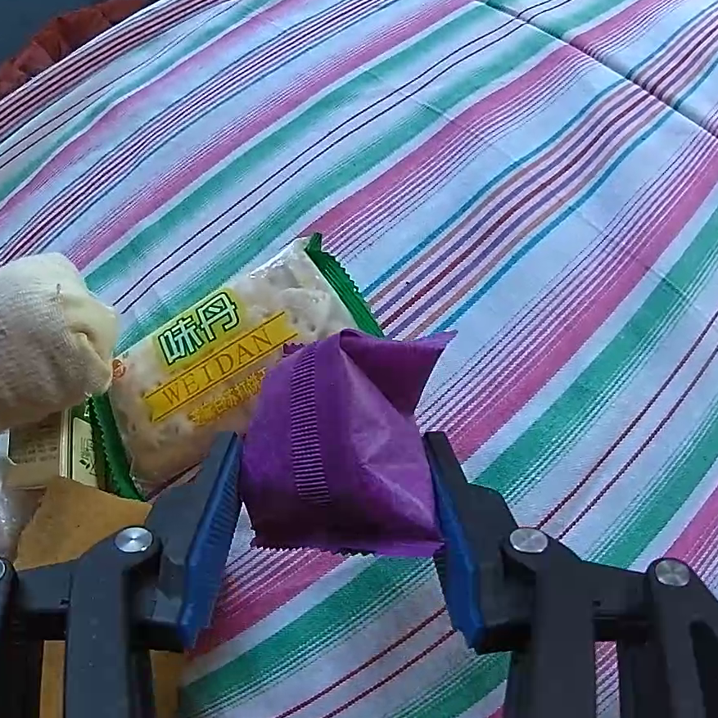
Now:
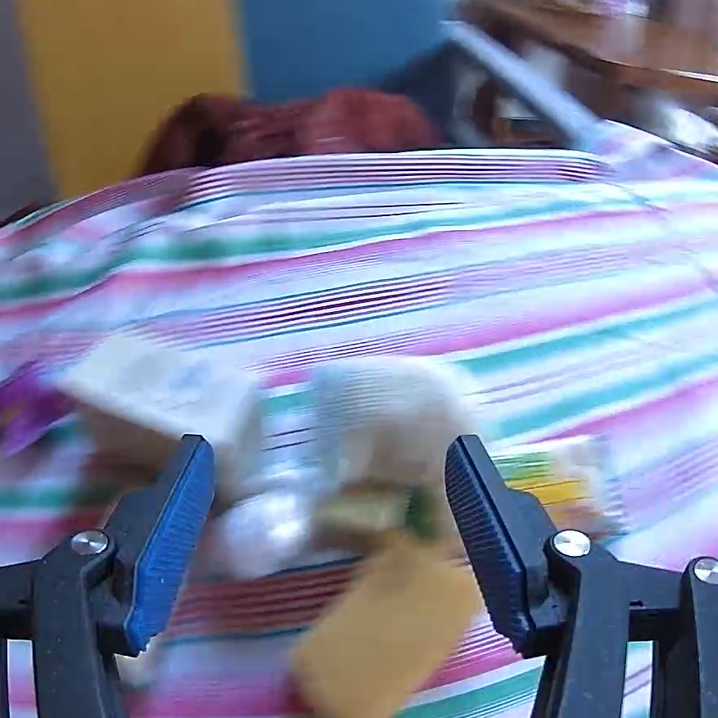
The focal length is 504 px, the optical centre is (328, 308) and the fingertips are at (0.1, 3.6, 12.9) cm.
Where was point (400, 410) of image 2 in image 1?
out of view
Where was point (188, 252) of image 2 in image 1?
out of view
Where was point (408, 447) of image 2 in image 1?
[9, 377]
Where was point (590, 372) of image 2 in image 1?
[308, 160]
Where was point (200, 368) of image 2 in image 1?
out of view
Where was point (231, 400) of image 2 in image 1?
out of view
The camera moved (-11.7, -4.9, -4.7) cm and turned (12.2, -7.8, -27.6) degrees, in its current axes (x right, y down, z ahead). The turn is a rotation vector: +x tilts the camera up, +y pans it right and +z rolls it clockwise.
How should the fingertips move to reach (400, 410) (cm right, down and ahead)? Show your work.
Same point in image 1: out of view, so can't triangulate
Depth ≈ 18.7 cm
Right of the camera = (x - centre x) · depth / focal length = (400 - 328) · 18.7 / 504 = 2.7 cm
Down from the camera = (y - centre y) · depth / focal length = (410 - 308) · 18.7 / 504 = 3.8 cm
From the fingertips = (right, down, depth) - fingertips = (2.7, 3.8, 18.7) - (0.1, 3.6, 12.9) = (2.6, 0.2, 5.8) cm
Would closing now pinch that exact spot? no
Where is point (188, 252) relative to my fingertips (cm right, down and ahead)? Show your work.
Same point in image 1: out of view, so can't triangulate
Depth ≈ 35.0 cm
Right of the camera ≈ -10.1 cm
Down from the camera ≈ -4.0 cm
From the fingertips = (right, down, depth) - fingertips = (-10.1, -4.0, 35.0) - (0.1, 3.6, 12.9) = (-10.2, -7.6, 22.1) cm
Would closing now pinch that exact spot? no
